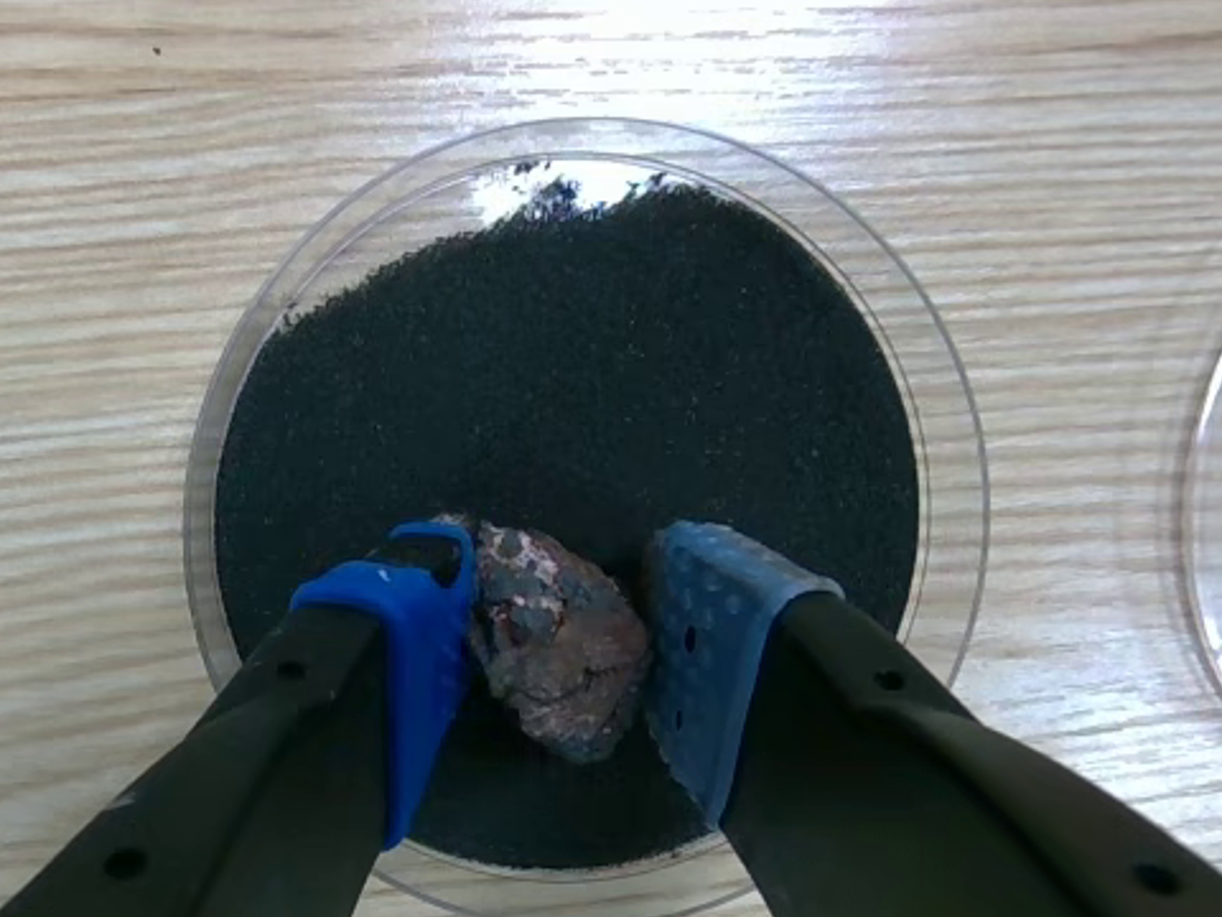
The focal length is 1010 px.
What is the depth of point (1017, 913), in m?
0.080
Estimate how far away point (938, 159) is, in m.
0.129
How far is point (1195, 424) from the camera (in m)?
0.136
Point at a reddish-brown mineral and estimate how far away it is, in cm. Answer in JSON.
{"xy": [556, 648], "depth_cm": 14.1}
